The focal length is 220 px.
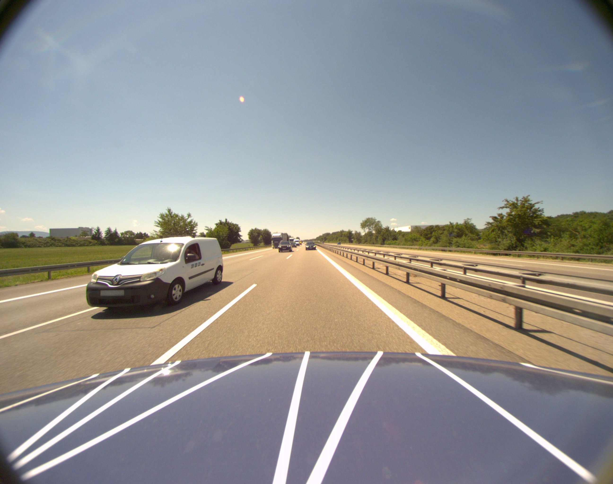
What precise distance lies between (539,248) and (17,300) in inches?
1503

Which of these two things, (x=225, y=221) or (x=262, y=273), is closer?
(x=262, y=273)

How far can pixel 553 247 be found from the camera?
2286cm

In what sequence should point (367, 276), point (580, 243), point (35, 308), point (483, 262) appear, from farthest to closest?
point (580, 243), point (483, 262), point (367, 276), point (35, 308)

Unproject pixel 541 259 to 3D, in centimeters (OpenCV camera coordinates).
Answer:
(2438, 152, 2243)

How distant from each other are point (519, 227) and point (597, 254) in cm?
897

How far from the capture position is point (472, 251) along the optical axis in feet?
105

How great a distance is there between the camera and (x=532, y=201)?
25.2 metres

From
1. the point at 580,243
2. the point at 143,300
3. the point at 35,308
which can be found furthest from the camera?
the point at 580,243

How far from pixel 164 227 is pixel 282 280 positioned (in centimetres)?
2798

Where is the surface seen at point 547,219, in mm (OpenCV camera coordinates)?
(26139, -2691, 23432)

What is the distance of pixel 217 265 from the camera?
8.04m

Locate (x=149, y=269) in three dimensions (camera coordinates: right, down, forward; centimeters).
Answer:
(-409, 65, 557)

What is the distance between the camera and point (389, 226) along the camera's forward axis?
6980 cm

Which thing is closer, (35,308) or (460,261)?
(35,308)

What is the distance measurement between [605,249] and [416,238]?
35145mm

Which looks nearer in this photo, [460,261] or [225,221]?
[460,261]

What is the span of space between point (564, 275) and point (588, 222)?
1717cm

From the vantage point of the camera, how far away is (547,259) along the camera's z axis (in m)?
22.0

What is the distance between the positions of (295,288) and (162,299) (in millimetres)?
3956

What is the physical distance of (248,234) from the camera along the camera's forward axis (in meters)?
79.4

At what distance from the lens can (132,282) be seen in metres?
4.98

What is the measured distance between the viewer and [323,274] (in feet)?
34.4
